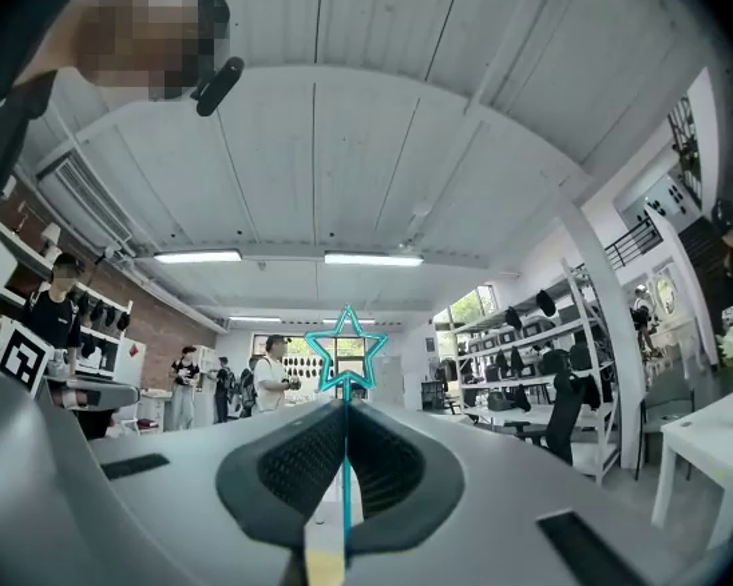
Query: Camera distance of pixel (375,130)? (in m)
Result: Approximately 1.347m
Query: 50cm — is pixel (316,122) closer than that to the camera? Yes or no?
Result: No
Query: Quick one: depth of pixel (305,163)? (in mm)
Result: Approximately 1568mm
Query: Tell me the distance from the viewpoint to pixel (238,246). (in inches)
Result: Approximately 93.4in
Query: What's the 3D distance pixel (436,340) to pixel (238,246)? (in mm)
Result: Approximately 5820mm
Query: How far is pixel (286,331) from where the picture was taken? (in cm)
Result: Approximately 531.4cm
